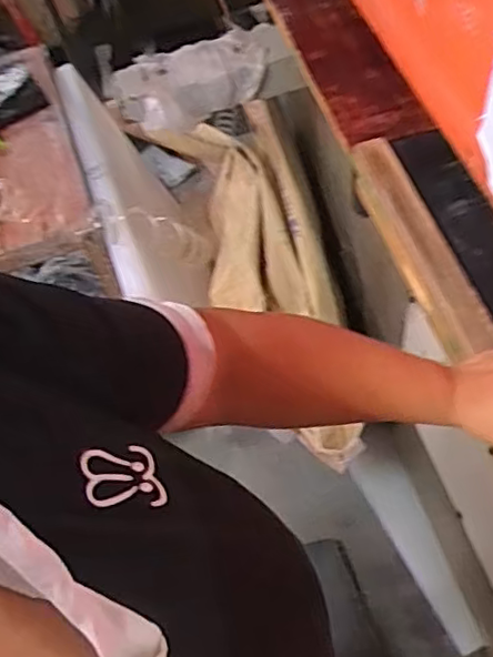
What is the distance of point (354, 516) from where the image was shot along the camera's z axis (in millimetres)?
1428

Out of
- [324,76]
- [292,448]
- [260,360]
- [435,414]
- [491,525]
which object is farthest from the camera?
[292,448]

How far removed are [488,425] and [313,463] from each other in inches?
40.44

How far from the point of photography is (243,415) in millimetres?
460

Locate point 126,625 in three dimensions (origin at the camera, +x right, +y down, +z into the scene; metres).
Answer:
(-0.044, 0.108, 0.236)

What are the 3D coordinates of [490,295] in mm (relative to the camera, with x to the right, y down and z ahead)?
(248, -33, 654)

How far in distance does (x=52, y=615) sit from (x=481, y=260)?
0.54 meters

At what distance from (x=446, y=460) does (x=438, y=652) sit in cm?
50.8

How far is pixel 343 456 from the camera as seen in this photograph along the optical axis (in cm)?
120.5

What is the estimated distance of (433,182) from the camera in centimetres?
69.3

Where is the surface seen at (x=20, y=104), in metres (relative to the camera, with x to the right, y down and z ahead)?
(-0.440, -0.436, 1.346)

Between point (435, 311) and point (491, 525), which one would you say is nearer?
point (435, 311)

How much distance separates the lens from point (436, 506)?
4.392 ft

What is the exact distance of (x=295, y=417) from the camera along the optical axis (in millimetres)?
469

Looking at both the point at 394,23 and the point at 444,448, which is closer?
the point at 394,23

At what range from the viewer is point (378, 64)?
83.0cm

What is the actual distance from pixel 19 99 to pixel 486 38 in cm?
101.4

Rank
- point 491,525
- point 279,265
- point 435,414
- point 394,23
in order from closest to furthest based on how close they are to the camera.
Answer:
point 435,414
point 394,23
point 491,525
point 279,265

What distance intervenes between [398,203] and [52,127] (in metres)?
0.88

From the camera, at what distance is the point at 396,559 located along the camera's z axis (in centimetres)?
137.8

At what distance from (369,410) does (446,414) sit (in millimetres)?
68

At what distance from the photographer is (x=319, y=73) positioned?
0.89 m

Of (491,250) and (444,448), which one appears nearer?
(491,250)
